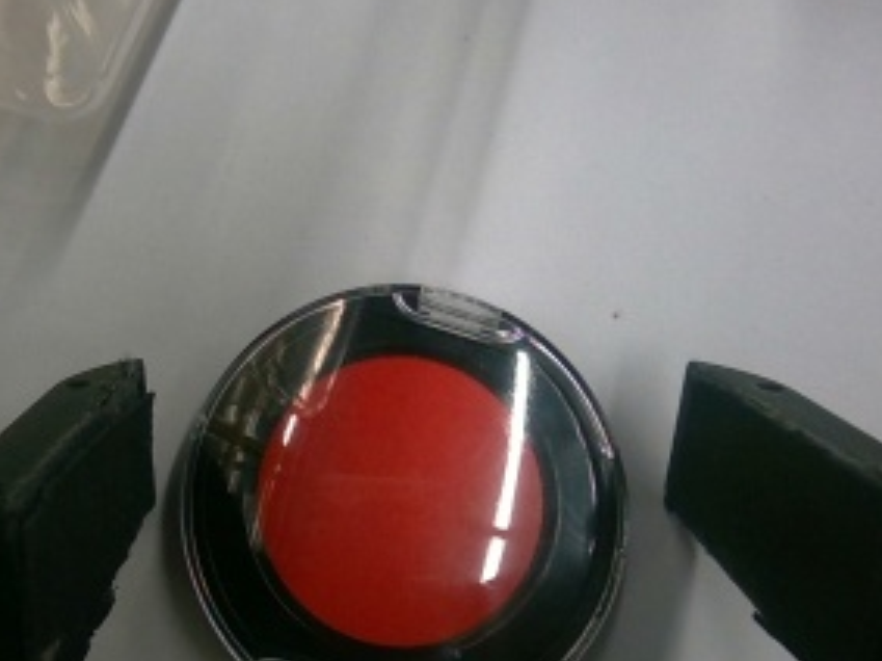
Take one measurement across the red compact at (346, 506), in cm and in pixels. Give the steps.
True size ≈ 6.3 cm
Edge pixels: (185, 506), (621, 506)
Size in the image = 621 - 185 = 436 px
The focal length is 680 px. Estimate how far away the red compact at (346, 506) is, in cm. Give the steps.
Depth = focal length · true size / size in the image = 680 · 6.3 / 436 = 9.8 cm
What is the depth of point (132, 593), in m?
0.100
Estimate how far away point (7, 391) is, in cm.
10.9
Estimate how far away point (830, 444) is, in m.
0.068
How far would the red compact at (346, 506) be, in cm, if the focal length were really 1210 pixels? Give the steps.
Depth = focal length · true size / size in the image = 1210 · 6.3 / 436 = 17.5 cm
